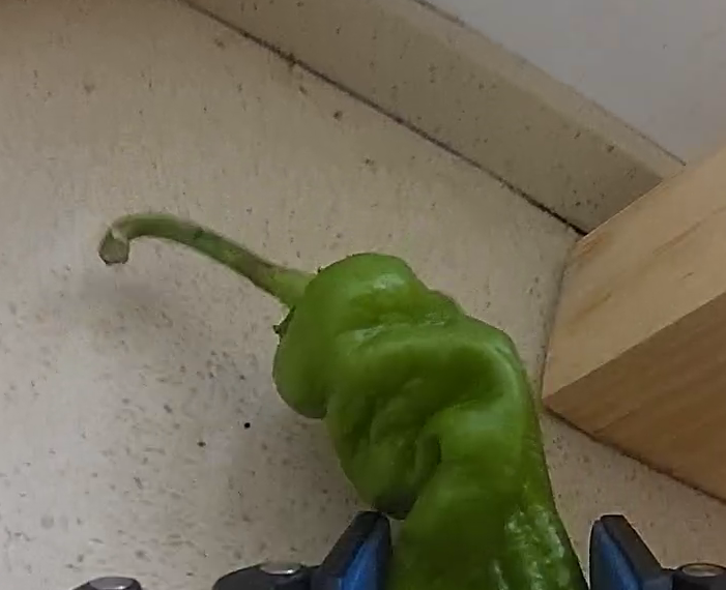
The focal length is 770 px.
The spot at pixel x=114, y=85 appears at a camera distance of twenty-five centimetres.
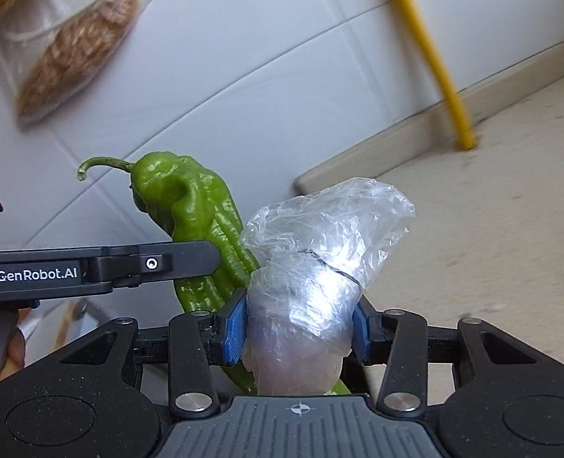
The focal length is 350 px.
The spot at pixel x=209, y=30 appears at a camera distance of twenty-nine centimetres.
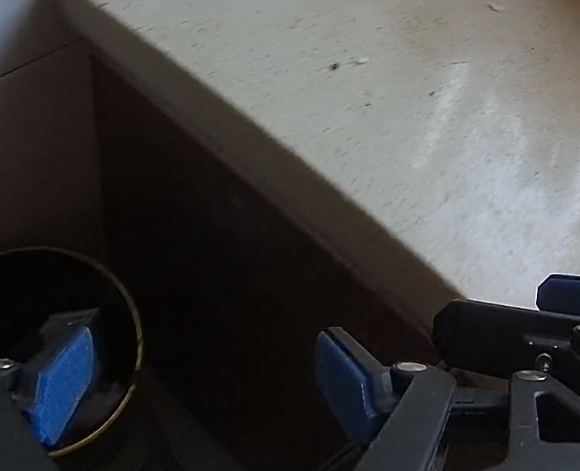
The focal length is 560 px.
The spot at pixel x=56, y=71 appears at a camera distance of forty-five centimetres.
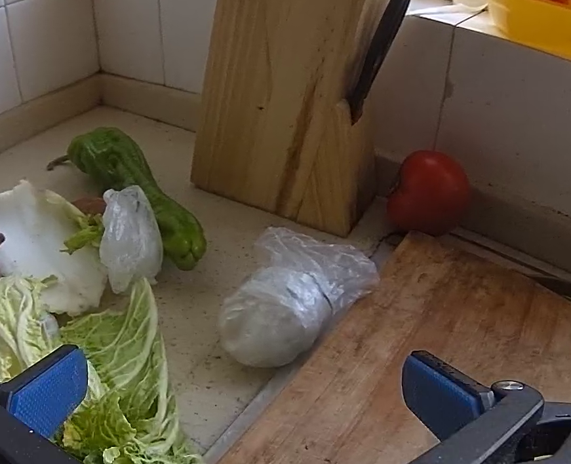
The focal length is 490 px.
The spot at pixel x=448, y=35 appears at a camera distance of thirty-five centimetres.
